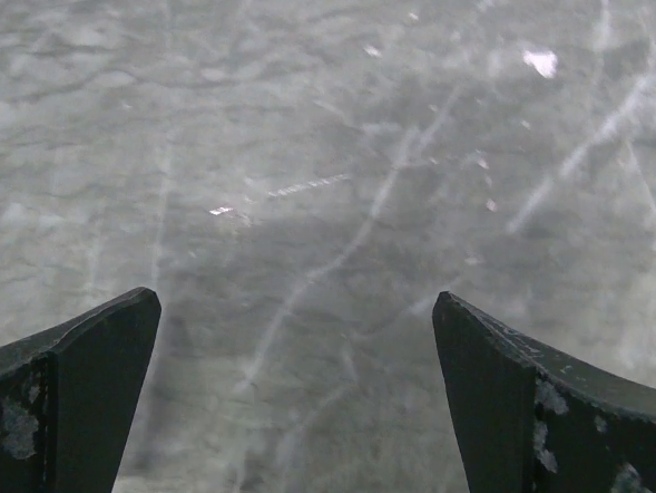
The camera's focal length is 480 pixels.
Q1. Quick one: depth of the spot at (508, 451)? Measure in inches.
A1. 3.7 in

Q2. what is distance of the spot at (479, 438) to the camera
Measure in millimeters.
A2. 109 mm

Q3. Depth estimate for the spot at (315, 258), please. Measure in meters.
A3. 0.166 m

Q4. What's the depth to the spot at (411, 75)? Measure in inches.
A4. 7.2 in

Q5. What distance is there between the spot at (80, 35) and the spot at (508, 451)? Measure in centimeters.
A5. 21.2 cm

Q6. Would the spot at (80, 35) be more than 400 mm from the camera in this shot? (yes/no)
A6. no

